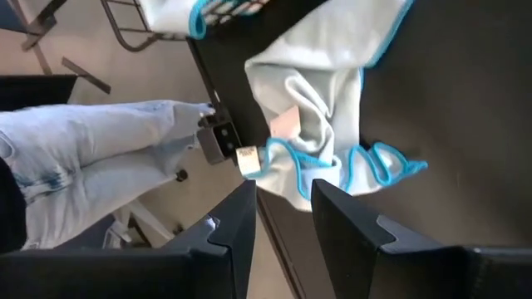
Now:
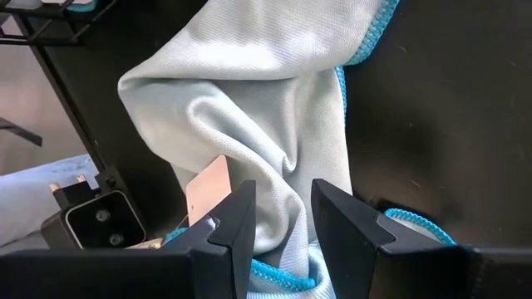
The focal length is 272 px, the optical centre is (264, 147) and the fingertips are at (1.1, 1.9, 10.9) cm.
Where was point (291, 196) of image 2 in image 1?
[328, 128]
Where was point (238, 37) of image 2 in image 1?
[311, 47]
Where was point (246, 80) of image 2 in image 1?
[316, 69]
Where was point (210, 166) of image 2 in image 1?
[288, 111]
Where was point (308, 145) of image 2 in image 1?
[339, 105]
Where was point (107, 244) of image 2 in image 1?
[226, 147]
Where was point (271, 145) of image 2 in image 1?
[322, 103]
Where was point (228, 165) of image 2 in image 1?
[299, 111]
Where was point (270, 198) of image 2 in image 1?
[318, 128]
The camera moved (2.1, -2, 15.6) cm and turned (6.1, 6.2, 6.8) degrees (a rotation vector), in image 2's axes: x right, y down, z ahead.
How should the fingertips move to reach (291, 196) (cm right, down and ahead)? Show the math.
Same point in image 1: (328, 128)
Lens distortion: small
With the camera's turn undone = (328, 128) rotated by (-6.1, -6.2, -6.8) degrees = (297, 151)
Parallax in y = 151 - 196 = -45 px
Pixels from centre = 151 - 147 = 4 px
Depth = (focal length * move down - pixels from centre * move ahead) / parallax = (272 * (-2) - 4 * 15.6) / (-45) = (-544 - 62.4) / (-45) = -606.4 / (-45) = 13.5 cm
Right of the camera = (x - centre x) * depth / focal length = (291 - 264) * 13.5 / 272 = 1.3 cm
Down from the camera = (y - centre y) * depth / focal length = (196 - 147) * 13.5 / 272 = 2.4 cm
From the fingertips = (right, down, depth) - fingertips = (1.3, 2.4, 13.5) - (1.1, 1.9, 10.9) = (0.2, 0.5, 2.6) cm
Would the fingertips close on that exact spot? no
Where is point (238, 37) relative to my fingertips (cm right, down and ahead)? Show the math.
Same point in image 1: (311, 47)
Lens distortion: small
With the camera's turn undone = (311, 47) rotated by (-6.1, -6.2, -6.8) degrees = (270, 77)
Parallax in y = 77 - 37 = 40 px
Pixels from centre = 77 - 147 = -70 px
Depth = (focal length * move down - pixels from centre * move ahead) / parallax = (272 * (-2) - (-70) * 15.6) / 40 = (-544 - (-1092)) / 40 = 548 / 40 = 13.7 cm
Right of the camera = (x - centre x) * depth / focal length = (238 - 264) * 13.7 / 272 = -1.3 cm
Down from the camera = (y - centre y) * depth / focal length = (37 - 147) * 13.7 / 272 = -5.5 cm
From the fingertips = (right, down, depth) - fingertips = (-1.3, -5.5, 13.7) - (1.1, 1.9, 10.9) = (-2.4, -7.4, 2.8) cm
Would the fingertips close on that exact spot? no
